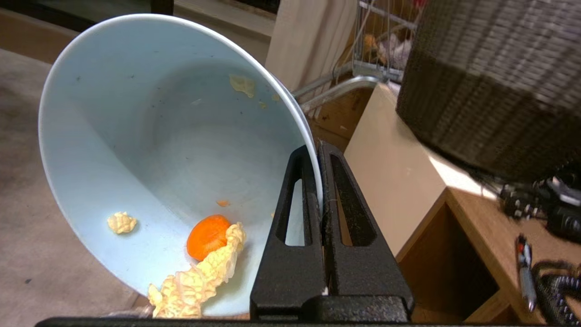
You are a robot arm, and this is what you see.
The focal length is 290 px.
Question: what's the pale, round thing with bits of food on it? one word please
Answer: plate

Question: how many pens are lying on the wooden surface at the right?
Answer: there's one pen there.

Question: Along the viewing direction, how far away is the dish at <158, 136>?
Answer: 16.5 centimeters

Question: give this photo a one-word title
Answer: leftovers

